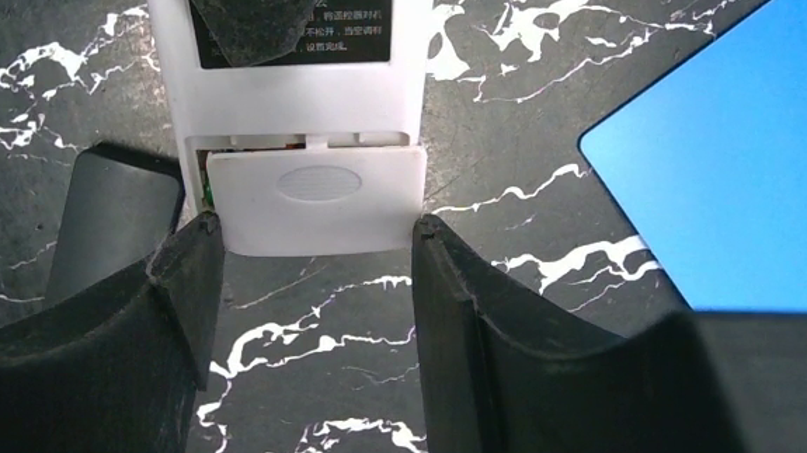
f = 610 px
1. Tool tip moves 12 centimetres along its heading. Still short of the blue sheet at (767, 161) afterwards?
no
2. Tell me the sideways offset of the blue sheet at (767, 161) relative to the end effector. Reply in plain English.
The off-center distance of the blue sheet at (767, 161) from the gripper centerline is 17.5 centimetres right.
